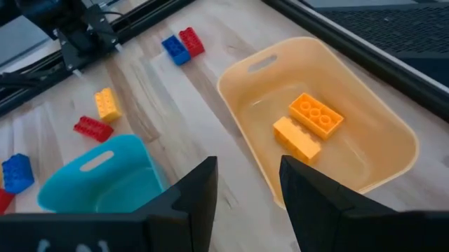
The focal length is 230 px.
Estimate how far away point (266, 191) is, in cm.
29.0
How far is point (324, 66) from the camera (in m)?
0.290
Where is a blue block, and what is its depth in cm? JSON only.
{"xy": [178, 52], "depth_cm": 42.6}
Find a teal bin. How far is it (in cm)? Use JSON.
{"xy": [113, 179], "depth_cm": 32.6}
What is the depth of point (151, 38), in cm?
50.6
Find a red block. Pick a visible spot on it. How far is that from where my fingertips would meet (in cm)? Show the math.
Where the fingertips would meet: at (249, 164), depth: about 10.9 cm
Red block: at (89, 127), depth: about 38.9 cm
Forward = object depth - fingertip depth = 38.9 - 10.9 = 28.0 cm
Right of the fingertips: about -24.9 cm
Down from the fingertips: about -1.7 cm
Total distance = sqrt(forward^2 + right^2 + down^2) = sqrt(28.0^2 + (-24.9)^2 + (-1.7)^2) = 37.5 cm
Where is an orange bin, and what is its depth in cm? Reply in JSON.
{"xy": [368, 154], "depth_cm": 27.2}
